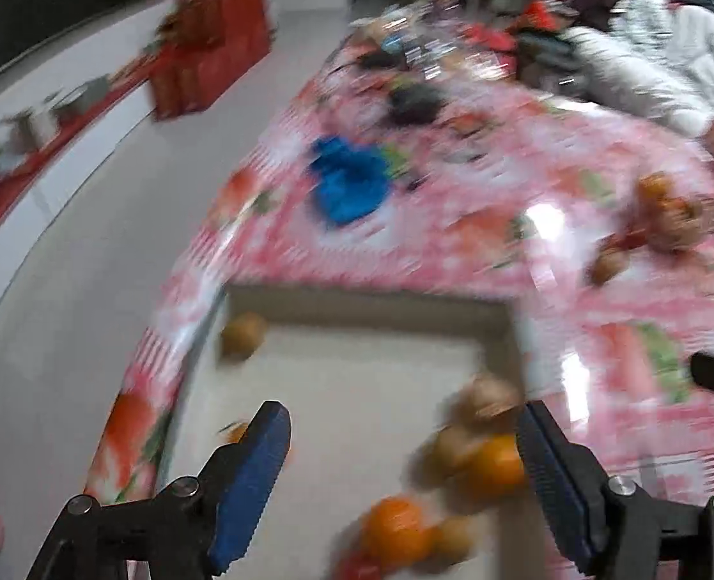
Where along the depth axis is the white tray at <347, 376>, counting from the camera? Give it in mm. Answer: Approx. 253 millimetres.
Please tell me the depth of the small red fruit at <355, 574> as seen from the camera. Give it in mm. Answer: Approx. 156 millimetres.
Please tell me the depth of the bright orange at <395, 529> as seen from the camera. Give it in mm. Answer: Approx. 157 millimetres.
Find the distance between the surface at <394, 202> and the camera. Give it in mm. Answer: Approx. 376 millimetres.
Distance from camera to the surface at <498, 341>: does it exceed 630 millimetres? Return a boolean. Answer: False
